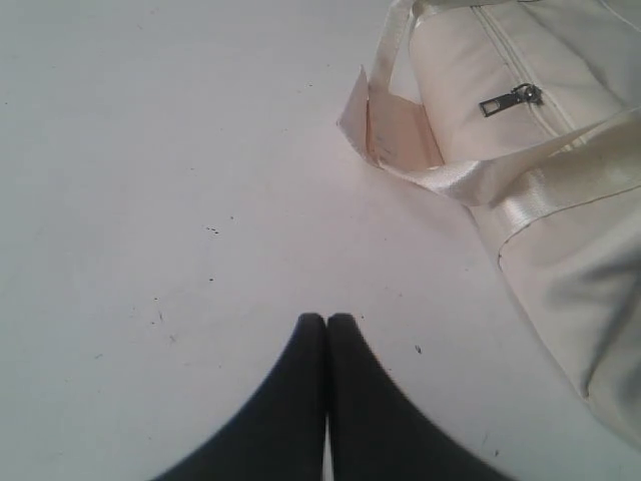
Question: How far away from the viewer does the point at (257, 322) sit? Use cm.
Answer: Roughly 23.5cm from the viewpoint.

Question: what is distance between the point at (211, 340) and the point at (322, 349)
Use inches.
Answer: 5.6in

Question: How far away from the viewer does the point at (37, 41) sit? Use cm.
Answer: Close to 40.2cm.

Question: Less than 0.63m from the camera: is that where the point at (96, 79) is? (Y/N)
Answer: Y

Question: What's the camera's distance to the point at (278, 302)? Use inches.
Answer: It's 9.5in away.

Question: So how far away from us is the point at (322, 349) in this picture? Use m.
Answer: Depth: 0.096m.

